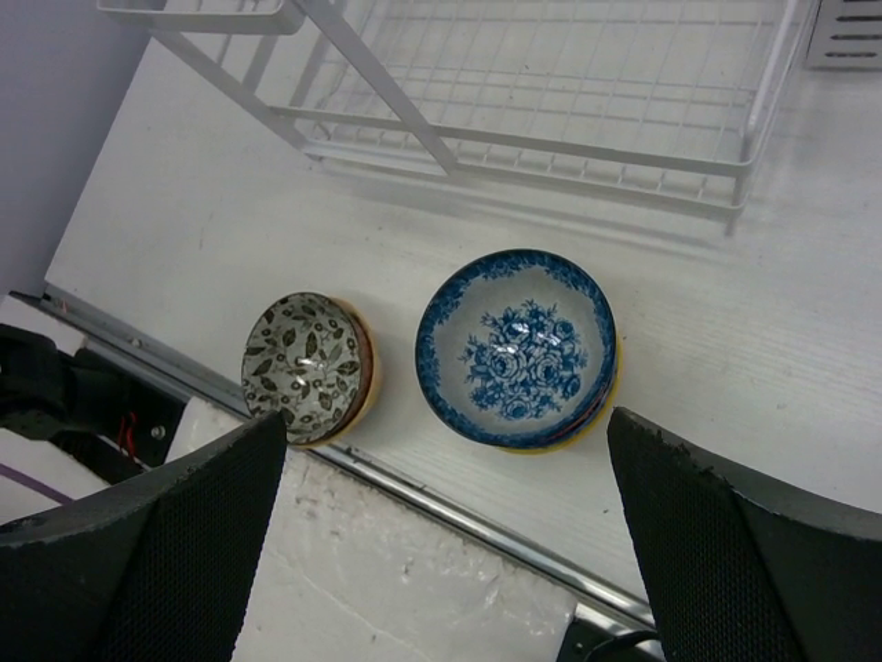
Operator: Would the gripper still be short of the blue floral bowl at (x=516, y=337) after advancing 2 in in the direction it points?
Options: No | Yes
Robot: Yes
Operator: Which direction and how far sideways to align the fingertips with the blue floral bowl?
Options: 1.7 in to the left | 1.7 in to the right
Robot: 1.7 in to the right
Operator: Find the left/right offset of the dish rack at (x=641, y=102) relative to the tips of the gripper.
Options: 5.8 in to the right | 5.8 in to the left
Robot: 5.8 in to the right
